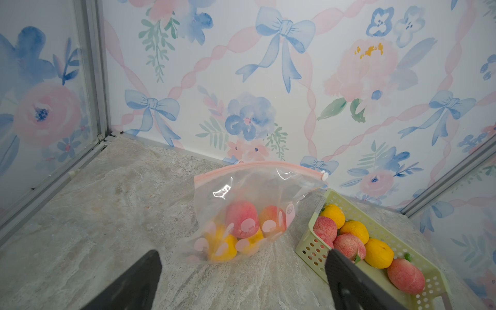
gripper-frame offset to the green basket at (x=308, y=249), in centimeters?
Right by 13.8 centimeters, down by 24.7 centimeters, forward by 18.8 centimeters
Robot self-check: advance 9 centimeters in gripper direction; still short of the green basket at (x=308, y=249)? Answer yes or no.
Yes
